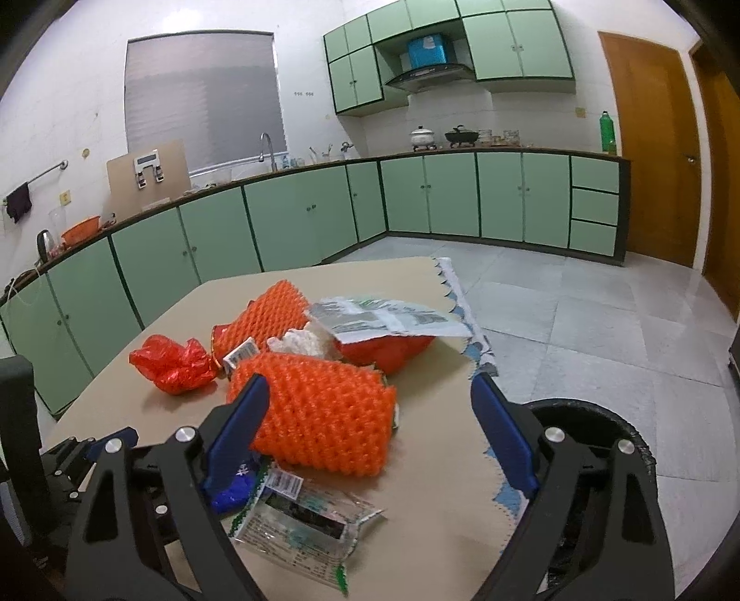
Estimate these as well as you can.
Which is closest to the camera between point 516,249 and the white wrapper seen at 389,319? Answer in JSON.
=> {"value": "white wrapper seen at 389,319"}
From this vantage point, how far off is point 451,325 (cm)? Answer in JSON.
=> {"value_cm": 23.7}
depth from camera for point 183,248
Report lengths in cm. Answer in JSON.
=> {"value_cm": 130.2}
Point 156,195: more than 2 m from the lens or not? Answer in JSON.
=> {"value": false}
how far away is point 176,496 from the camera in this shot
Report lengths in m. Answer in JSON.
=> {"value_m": 0.043}
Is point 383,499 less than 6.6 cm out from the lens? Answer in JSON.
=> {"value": false}
